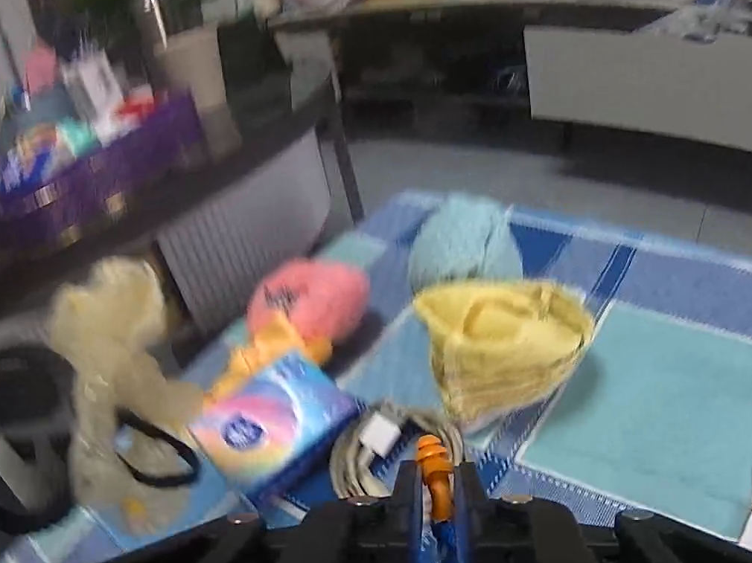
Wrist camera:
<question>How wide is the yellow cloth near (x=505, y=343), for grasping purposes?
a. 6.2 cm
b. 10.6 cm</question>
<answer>a</answer>
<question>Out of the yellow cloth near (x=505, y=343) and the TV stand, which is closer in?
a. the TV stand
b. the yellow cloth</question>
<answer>b</answer>
